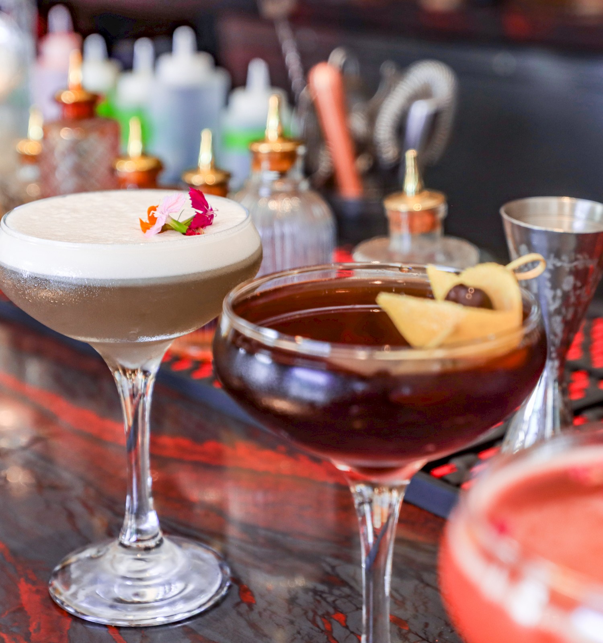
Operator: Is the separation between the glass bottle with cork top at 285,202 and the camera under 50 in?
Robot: Yes
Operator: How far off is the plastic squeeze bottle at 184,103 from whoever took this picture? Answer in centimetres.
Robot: 112.6 cm
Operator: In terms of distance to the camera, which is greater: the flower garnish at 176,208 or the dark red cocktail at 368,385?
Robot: The flower garnish
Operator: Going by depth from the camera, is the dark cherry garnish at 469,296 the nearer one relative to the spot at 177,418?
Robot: Yes
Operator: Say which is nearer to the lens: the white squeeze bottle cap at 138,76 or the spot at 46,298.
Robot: The spot at 46,298
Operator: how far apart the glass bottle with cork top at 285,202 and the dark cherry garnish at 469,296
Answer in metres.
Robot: 0.304 m
